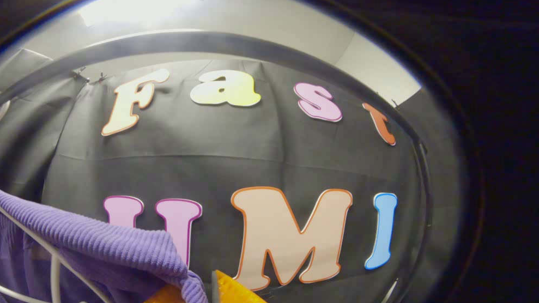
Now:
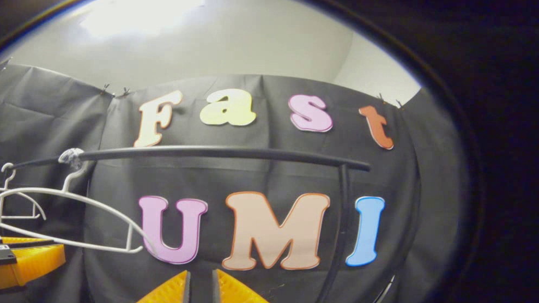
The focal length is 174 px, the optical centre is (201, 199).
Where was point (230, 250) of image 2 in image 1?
[238, 266]
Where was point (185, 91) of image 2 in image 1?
[172, 71]
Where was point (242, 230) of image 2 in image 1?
[252, 239]
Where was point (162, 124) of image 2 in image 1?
[141, 104]
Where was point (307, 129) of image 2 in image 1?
[318, 117]
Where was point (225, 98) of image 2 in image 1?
[222, 78]
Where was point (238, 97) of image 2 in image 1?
[237, 77]
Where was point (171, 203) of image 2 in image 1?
[149, 205]
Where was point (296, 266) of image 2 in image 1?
[315, 278]
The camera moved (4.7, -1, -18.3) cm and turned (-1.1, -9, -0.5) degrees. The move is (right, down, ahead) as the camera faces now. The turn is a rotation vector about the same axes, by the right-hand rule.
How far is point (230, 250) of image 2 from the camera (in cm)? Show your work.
In image 1: (238, 266)
Lens distortion: too large to triangulate
Depth by eye ~ 54.5 cm
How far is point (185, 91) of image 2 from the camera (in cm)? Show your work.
In image 1: (172, 71)
Lens distortion: too large to triangulate
Depth by eye ~ 74.6 cm
